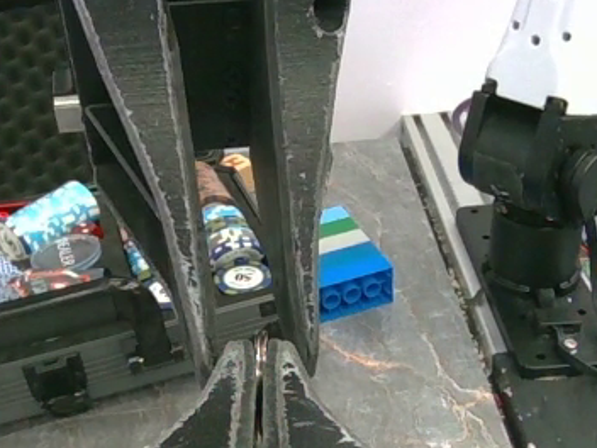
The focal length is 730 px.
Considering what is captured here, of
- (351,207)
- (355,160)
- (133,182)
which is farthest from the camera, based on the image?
(355,160)

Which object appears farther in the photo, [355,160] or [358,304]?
[355,160]

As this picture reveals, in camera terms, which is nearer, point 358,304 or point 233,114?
point 233,114

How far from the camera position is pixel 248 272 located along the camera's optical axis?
485 millimetres

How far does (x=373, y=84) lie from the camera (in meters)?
0.795

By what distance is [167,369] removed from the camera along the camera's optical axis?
45.6 cm

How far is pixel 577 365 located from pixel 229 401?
0.406 meters

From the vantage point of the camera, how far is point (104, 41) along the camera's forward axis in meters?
0.150

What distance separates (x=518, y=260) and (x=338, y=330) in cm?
13.3

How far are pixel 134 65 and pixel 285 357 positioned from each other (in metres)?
0.068

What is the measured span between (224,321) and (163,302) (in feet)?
0.133

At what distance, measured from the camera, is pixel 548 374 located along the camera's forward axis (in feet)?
1.529

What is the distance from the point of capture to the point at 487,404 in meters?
0.454

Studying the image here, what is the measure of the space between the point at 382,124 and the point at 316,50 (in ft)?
2.205

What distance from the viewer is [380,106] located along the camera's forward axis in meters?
0.810

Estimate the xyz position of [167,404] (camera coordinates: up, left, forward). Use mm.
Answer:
(-118, 86, 469)

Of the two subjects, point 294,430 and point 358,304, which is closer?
point 294,430

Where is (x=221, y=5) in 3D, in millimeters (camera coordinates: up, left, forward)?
(47, 17, 162)

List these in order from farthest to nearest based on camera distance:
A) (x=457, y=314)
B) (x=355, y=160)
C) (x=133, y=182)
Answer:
(x=355, y=160), (x=457, y=314), (x=133, y=182)

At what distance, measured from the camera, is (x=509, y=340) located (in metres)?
0.485

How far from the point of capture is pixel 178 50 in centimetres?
16.4

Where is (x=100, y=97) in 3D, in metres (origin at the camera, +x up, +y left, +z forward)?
(0.031, 0.050, 0.184)

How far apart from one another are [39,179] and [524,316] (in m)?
0.410
